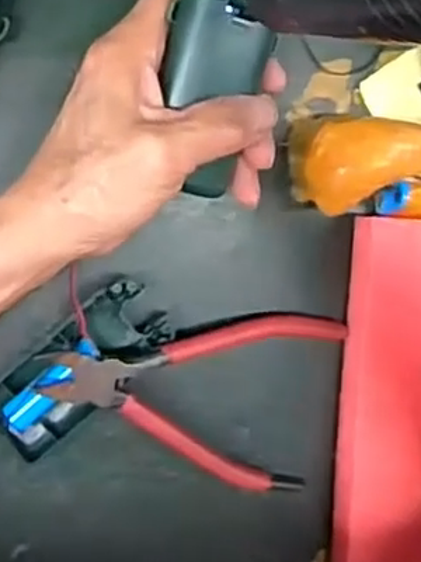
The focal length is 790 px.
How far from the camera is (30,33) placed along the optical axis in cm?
35.9

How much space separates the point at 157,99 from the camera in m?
0.313

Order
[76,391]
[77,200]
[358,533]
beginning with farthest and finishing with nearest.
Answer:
[358,533] → [76,391] → [77,200]

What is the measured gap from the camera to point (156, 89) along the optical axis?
0.313 m

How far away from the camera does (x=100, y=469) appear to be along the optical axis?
1.297 ft

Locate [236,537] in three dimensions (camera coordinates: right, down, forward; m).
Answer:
(0.012, 0.127, 0.417)

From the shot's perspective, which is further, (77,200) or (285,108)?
(285,108)

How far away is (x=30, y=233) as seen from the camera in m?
0.309

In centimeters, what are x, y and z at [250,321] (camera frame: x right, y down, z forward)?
(1.9, 1.9, 39.6)

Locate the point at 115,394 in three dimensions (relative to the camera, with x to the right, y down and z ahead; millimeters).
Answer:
(-44, 51, 371)

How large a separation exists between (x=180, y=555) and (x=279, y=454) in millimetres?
71

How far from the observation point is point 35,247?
0.312m

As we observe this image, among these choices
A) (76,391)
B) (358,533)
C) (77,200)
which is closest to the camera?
(77,200)

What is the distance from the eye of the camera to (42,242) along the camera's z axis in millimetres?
310

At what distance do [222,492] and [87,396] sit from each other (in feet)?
0.291

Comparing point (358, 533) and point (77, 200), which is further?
point (358, 533)

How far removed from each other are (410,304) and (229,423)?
0.107 m

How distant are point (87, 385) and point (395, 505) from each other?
0.158 meters

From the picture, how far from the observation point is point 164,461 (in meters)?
0.397

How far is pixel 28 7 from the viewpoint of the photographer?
356 mm

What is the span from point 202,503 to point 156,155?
0.631 feet

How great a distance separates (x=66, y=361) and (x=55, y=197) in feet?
0.303

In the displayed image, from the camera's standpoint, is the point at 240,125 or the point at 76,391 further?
the point at 76,391
